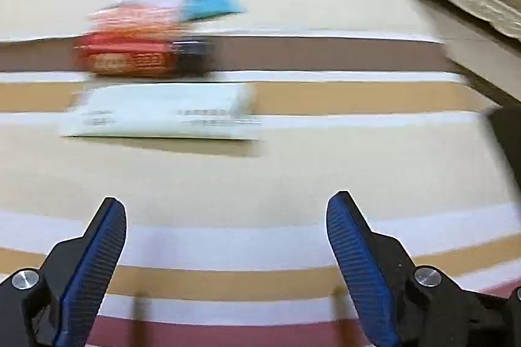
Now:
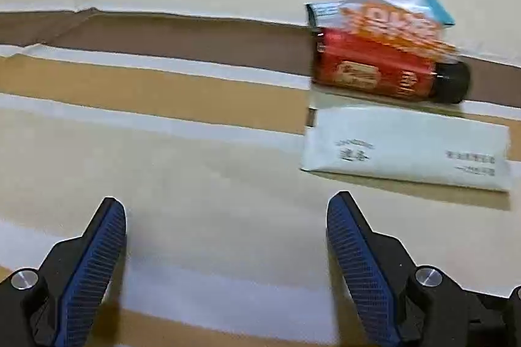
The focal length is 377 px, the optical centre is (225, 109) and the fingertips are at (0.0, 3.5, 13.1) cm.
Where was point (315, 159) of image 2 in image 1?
[69, 128]
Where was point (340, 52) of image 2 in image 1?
[93, 48]
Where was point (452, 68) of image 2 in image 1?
[192, 45]
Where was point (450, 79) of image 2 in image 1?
[188, 53]
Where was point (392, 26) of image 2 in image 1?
[135, 20]
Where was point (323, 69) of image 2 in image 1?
[88, 63]
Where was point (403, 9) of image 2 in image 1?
[155, 6]
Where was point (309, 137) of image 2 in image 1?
[68, 113]
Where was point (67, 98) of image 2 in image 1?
out of view
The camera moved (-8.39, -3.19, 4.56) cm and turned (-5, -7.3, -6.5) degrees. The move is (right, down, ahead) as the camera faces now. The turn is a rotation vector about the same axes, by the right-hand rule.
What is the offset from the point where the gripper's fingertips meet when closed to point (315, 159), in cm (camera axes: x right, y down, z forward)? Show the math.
Same point in image 1: (69, 128)
Lens distortion: small
Corrected for the turn = (69, 128) rotated by (5, 7.3, 6.5) degrees = (123, 81)
Parallax in x = 123 − 315 = -192 px
Pixels from centre = 123 − 225 = -102 px
Depth = (focal length × move right − pixels from centre × move ahead) ÷ parallax = (377 × (-8.39) − (-102) × 4.56) ÷ (-192) = (-3163.03 − (-465.12)) ÷ (-192) = -2697.91 ÷ (-192) = 14.1 cm
Right of the camera = (x − centre x) × depth ÷ focal length = (315 − 225) × 14.1 ÷ 377 = 3.4 cm
Down from the camera = (y − centre y) × depth ÷ focal length = (159 − 109) × 14.1 ÷ 377 = 1.9 cm
Offset = (right, down, depth) − fingertips = (3.4, 1.9, 14.1) − (0.0, 3.5, 13.1) = (3.4, -1.6, 1.0) cm
Between the fingers? maybe
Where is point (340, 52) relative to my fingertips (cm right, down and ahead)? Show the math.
Same point in image 1: (93, 48)
Lens distortion: small
Corrected for the turn = (93, 48) rotated by (5, 7.3, 6.5) degrees = (152, 5)
Parallax in x = 152 − 340 = -188 px
Pixels from centre = 152 − 225 = -73 px
Depth = (focal length × move right − pixels from centre × move ahead) ÷ parallax = (377 × (-8.39) − (-73) × 4.56) ÷ (-188) = (-3163.03 − (-332.88)) ÷ (-188) = -2830.15 ÷ (-188) = 15.1 cm
Right of the camera ≈ 4.8 cm
Down from the camera ≈ -2.4 cm
Offset = (right, down, depth) − fingertips = (4.8, -2.4, 15.1) − (0.0, 3.5, 13.1) = (4.8, -5.9, 2.0) cm
Between the fingers? no
